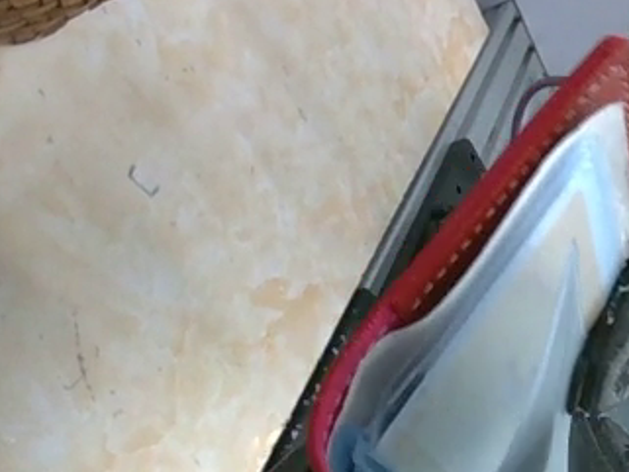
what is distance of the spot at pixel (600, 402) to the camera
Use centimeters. 15.9 centimeters
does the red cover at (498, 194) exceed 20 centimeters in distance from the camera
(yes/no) no
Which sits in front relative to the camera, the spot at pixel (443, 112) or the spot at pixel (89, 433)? the spot at pixel (89, 433)
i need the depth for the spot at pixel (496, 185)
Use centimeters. 12.8 centimeters
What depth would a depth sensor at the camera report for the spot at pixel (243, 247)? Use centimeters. 40.2 centimeters
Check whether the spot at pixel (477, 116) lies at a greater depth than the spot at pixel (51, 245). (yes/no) yes
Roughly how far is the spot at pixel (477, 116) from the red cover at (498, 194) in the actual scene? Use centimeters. 52.3 centimeters
